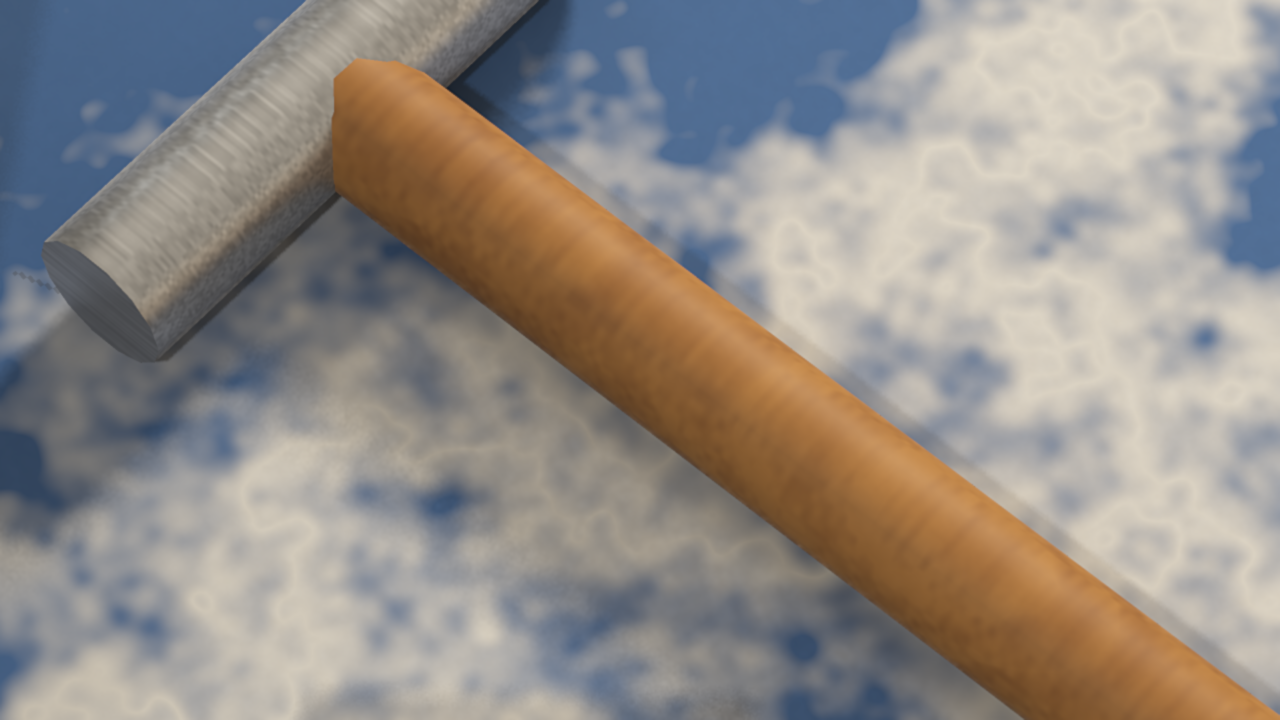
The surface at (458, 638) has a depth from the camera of eighty-seven centimetres.
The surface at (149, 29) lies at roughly ninety-three centimetres from the camera.
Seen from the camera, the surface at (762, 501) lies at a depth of eighty-seven centimetres.
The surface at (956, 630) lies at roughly eighty-five centimetres from the camera.
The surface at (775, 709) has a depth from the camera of eighty-seven centimetres.
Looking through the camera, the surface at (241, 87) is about ninety centimetres away.
